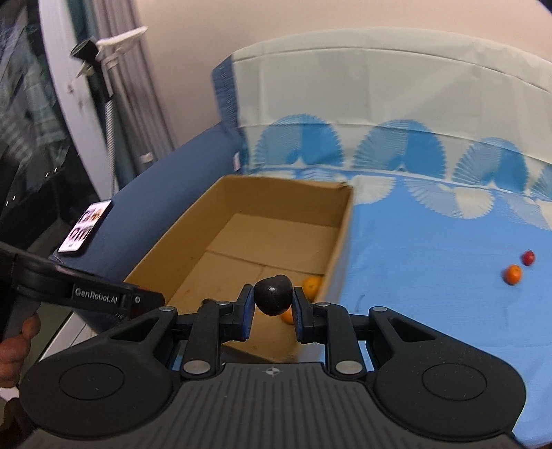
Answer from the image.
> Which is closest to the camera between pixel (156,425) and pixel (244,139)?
The closer one is pixel (156,425).
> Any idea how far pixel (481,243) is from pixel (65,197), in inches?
Roughly 78.6 inches.
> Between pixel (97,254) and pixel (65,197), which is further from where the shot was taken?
Pixel (65,197) is deeper.
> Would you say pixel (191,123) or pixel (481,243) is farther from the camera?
Pixel (191,123) is more distant.
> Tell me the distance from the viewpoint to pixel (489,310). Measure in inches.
12.3 inches, roughly.
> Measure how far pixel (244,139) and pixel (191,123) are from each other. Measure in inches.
About 17.7 inches apart.
